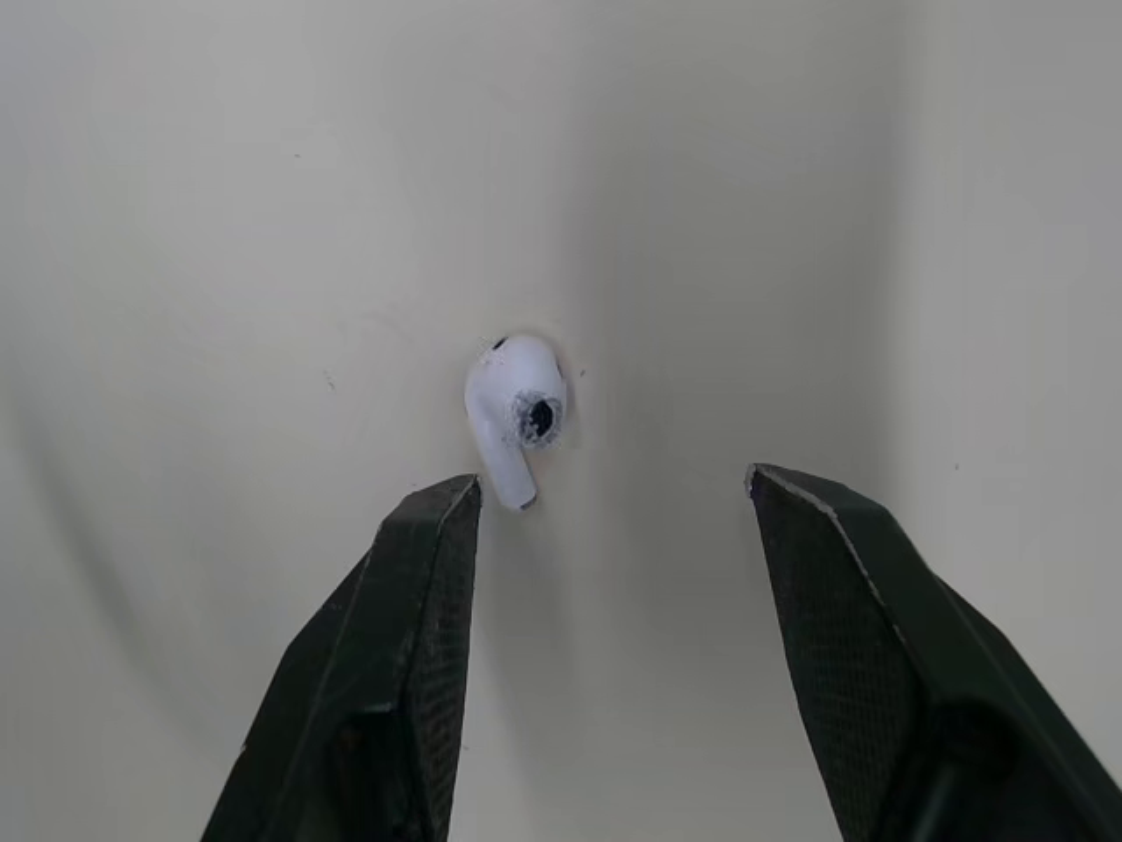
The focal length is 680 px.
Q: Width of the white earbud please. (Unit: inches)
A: around 0.6 inches
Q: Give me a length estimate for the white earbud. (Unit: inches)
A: around 1.2 inches
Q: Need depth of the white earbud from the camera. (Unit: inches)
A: around 4.4 inches
